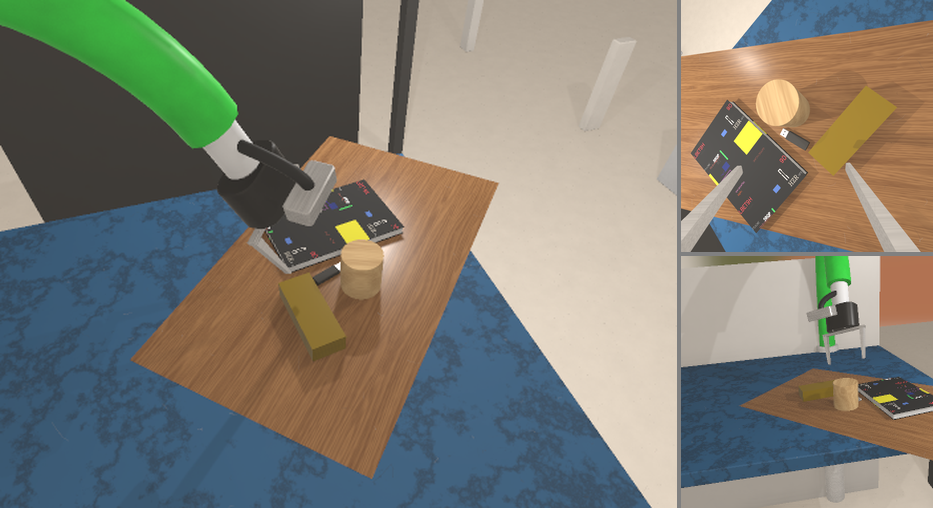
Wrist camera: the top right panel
What depth would a depth sensor at the camera report for the plug located at [795, 139] in inches? Leave out the unit.
Answer:
7.8
Is the book located at [756, 159] or the block located at [851, 129] the nearer one?
Answer:
block
What's the range from the camera to the point at [692, 48] in inches? Leave out the unit.
Answer:
50.2
Which is farther from the spot the photo was taken from, the point at [861, 166] or the point at [691, 39]?
Answer:
point at [691, 39]
quick q: the cylinder located at [781, 104] farther from cam than the point at [748, 48]?
Answer:
No
For my depth test, please say which of the point at [876, 217] and the point at [791, 214] is the farther object.
Answer:
point at [791, 214]
please estimate depth for the point at [682, 46]
Use inches. Leave out the unit.
Answer:
51.4
